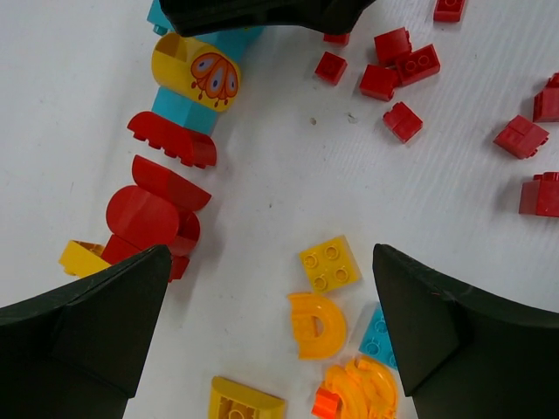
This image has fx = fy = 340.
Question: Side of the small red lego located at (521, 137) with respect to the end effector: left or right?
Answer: I'd say right.

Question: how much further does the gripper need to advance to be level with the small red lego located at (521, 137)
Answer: The small red lego located at (521, 137) is 7.2 centimeters ahead.

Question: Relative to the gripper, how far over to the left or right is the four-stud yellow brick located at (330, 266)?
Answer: 3.8 centimeters right, more or less.

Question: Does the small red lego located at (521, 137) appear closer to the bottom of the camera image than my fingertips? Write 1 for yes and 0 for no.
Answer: 0.

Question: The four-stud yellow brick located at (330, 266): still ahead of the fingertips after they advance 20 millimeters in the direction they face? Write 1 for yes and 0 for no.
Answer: 1

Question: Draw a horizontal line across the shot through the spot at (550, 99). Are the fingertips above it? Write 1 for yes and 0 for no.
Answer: 0.

